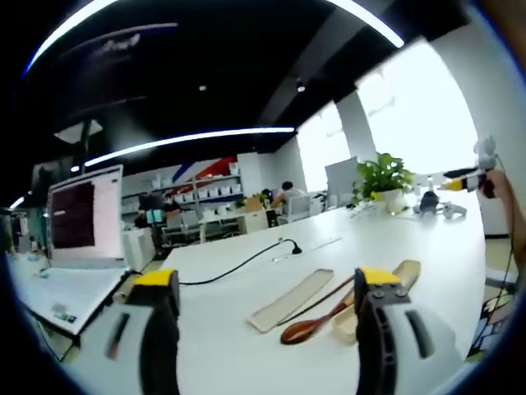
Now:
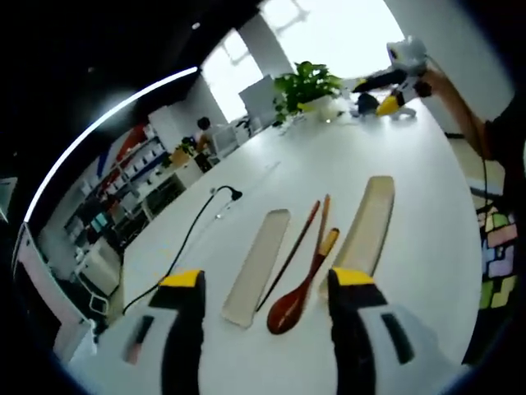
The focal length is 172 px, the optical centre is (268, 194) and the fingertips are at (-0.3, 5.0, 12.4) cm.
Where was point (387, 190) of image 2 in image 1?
[413, 272]
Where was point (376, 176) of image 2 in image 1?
[409, 260]
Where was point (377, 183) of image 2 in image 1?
[408, 265]
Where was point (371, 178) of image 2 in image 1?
[404, 261]
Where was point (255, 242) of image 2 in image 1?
[298, 284]
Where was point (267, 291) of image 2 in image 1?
[292, 316]
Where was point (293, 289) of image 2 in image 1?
[313, 319]
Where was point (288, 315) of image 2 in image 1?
[302, 334]
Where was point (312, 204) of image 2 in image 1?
[354, 272]
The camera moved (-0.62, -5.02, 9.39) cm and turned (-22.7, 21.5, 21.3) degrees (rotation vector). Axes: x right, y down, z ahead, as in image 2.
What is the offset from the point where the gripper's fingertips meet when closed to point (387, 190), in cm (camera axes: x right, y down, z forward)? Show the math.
Match in image 1: (413, 272)
Lens distortion: too large to triangulate
Estimated depth ≈ 25.6 cm
Right of the camera ≈ 21.5 cm
Down from the camera ≈ -0.8 cm
Offset = (right, down, depth) - fingertips = (21.5, -0.8, 25.6) - (-0.3, 5.0, 12.4) = (21.8, -5.8, 13.2) cm
Is that point where the fingertips would close? no
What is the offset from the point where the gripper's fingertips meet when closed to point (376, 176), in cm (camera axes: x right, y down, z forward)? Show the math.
Match in image 1: (409, 260)
Lens distortion: too large to triangulate
Estimated depth ≈ 27.4 cm
Right of the camera ≈ 20.3 cm
Down from the camera ≈ -3.4 cm
Offset = (right, down, depth) - fingertips = (20.3, -3.4, 27.4) - (-0.3, 5.0, 12.4) = (20.6, -8.4, 15.0) cm
Is that point where the fingertips would close? no
